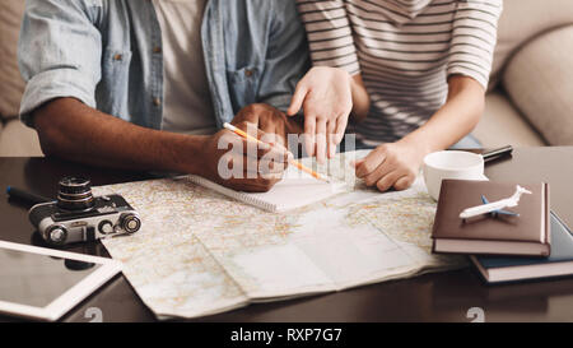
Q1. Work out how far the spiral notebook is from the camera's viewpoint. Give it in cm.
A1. The estimated depth of the spiral notebook from the camera is 128.9 centimeters.

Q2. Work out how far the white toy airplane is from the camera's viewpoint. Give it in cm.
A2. The estimated depth of the white toy airplane from the camera is 110.8 centimeters.

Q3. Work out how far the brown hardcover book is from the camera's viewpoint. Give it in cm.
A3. The estimated depth of the brown hardcover book from the camera is 107.7 centimeters.

